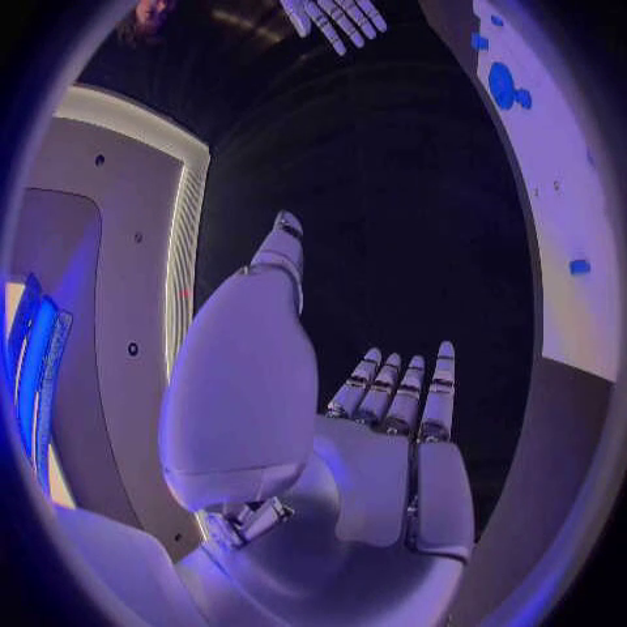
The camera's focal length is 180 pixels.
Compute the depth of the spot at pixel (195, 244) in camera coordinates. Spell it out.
One hundred seventeen centimetres.

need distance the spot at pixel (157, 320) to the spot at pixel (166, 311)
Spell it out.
Nine centimetres.

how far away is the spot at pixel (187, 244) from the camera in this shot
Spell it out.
One hundred thirteen centimetres.

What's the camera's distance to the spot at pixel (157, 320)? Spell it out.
Ninety-six centimetres.

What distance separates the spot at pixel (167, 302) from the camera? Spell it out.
One hundred three centimetres.

